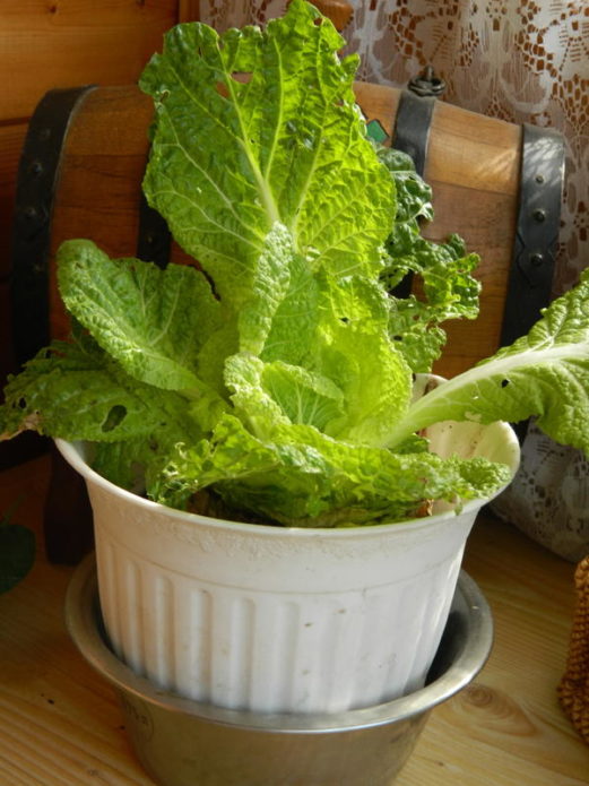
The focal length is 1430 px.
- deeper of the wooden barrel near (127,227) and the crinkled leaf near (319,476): The wooden barrel
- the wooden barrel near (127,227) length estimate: 0.343 meters
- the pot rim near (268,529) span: 0.201 meters
